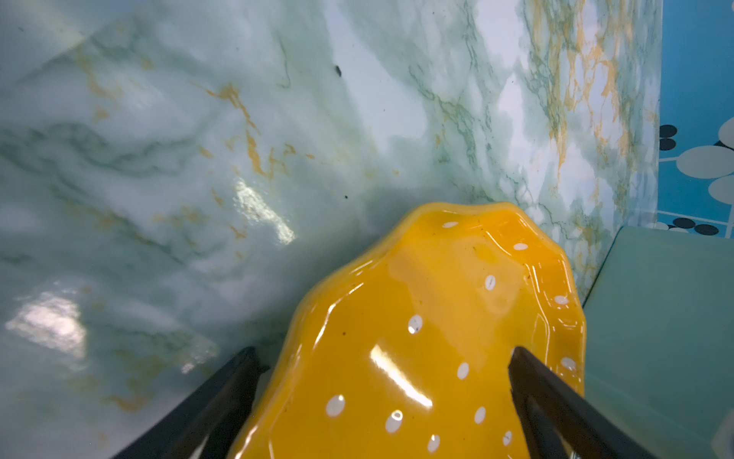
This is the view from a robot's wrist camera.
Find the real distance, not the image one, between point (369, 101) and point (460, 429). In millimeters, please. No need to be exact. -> 167 mm
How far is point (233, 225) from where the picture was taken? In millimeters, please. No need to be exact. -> 85 mm
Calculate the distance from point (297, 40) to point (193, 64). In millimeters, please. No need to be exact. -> 32 mm
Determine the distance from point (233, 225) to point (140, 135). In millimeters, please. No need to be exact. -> 32 mm
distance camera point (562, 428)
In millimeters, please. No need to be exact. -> 68 mm
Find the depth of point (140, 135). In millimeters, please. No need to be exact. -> 69 mm
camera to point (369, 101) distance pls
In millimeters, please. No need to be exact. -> 103 mm
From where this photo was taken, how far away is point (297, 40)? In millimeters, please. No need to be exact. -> 85 mm
